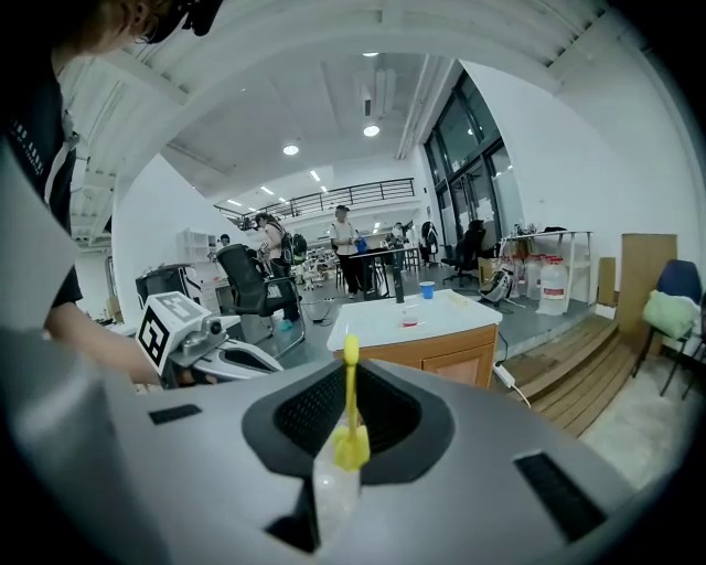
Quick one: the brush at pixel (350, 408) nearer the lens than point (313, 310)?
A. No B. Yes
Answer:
B. Yes
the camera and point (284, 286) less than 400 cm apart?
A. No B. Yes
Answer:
B. Yes
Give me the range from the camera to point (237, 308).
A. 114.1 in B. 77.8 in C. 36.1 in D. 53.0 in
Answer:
D. 53.0 in
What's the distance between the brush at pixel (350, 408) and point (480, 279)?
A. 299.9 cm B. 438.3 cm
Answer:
A. 299.9 cm
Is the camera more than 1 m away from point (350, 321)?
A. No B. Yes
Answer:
A. No
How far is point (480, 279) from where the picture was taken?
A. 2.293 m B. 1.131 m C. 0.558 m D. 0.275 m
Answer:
A. 2.293 m
